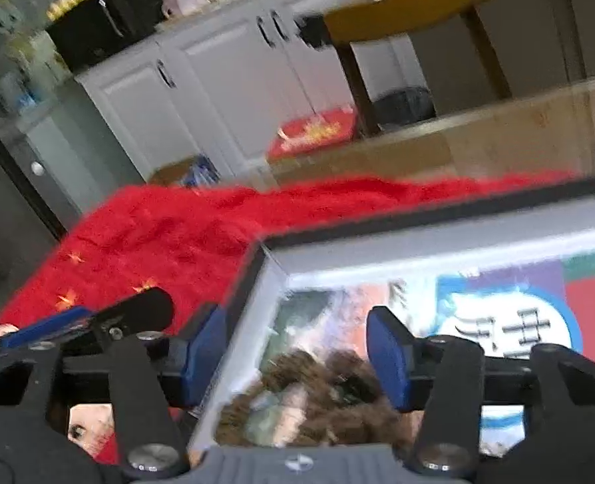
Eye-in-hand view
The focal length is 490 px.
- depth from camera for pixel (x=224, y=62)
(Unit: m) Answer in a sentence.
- The camera is 1.76 m from pixel (x=224, y=62).
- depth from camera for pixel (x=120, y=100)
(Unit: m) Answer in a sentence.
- The camera is 1.98 m from pixel (x=120, y=100).
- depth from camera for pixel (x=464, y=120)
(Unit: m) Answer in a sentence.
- The camera is 0.45 m from pixel (x=464, y=120).
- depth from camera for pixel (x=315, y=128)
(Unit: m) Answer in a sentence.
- The camera is 1.76 m from pixel (x=315, y=128).
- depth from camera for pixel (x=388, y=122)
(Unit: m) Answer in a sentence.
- The camera is 1.64 m from pixel (x=388, y=122).
